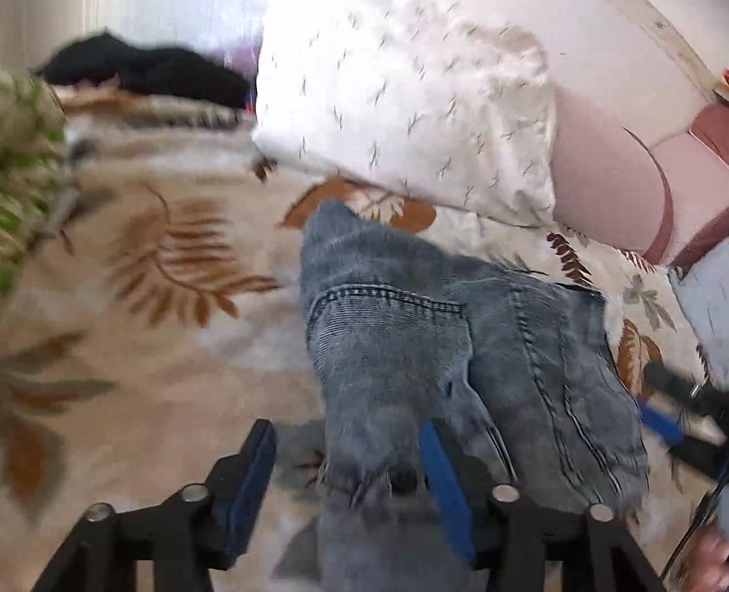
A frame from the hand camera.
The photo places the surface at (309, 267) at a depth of twenty centimetres.
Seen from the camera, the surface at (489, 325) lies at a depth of twenty centimetres.
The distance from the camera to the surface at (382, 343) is sixteen centimetres.
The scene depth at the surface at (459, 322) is twenty centimetres.
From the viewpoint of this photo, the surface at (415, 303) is nineteen centimetres away.
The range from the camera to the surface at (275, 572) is twelve centimetres.
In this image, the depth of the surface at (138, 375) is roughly sixteen centimetres.
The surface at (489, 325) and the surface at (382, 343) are eight centimetres apart.
